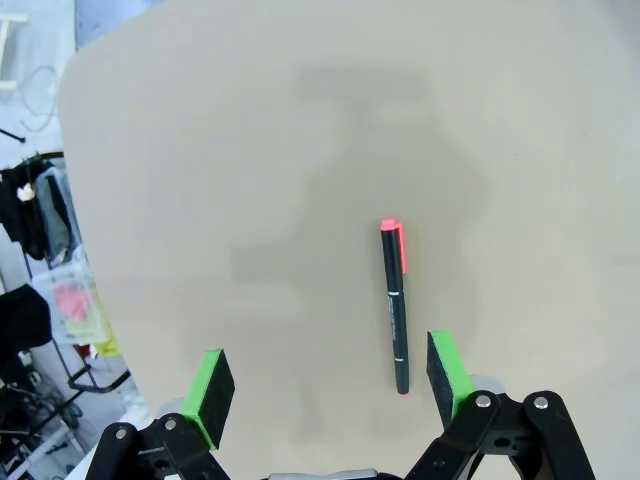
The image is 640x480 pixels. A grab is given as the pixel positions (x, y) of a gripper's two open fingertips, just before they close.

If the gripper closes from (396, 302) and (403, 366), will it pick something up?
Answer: No

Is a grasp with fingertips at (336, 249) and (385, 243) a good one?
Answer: No

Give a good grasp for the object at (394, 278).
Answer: [[375, 314], [420, 310]]

